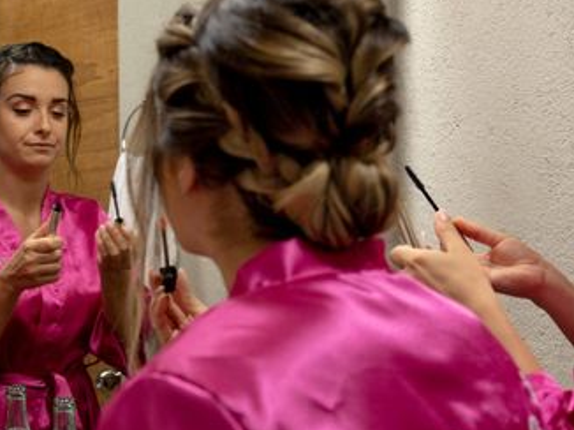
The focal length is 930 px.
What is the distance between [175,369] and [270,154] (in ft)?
0.62

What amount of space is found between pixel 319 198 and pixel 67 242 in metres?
0.83

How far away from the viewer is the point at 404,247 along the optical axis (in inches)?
44.8

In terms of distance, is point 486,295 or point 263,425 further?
point 486,295

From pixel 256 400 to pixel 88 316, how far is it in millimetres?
920

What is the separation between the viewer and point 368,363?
565mm

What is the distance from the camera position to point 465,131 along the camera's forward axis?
4.96 feet

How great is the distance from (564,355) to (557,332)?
0.11ft

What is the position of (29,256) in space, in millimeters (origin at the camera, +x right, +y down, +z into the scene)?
(-383, 61, 1347)

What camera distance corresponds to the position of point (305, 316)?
0.57m

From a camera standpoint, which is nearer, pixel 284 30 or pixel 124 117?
pixel 284 30

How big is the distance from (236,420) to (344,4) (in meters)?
0.32

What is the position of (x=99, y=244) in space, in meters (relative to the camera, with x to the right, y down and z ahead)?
(-0.28, 0.04, 1.39)

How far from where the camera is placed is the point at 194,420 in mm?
513

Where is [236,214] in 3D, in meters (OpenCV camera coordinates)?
(-0.04, 0.00, 0.69)

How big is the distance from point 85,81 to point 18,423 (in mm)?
532

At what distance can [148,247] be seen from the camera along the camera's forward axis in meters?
1.05

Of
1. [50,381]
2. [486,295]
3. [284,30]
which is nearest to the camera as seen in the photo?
[284,30]

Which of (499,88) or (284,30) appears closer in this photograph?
(284,30)

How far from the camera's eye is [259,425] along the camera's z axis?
1.69 feet

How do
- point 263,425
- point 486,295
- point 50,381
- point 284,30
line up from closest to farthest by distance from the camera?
point 263,425, point 284,30, point 486,295, point 50,381

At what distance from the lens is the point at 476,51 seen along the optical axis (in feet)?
4.91

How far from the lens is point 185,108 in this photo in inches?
26.6
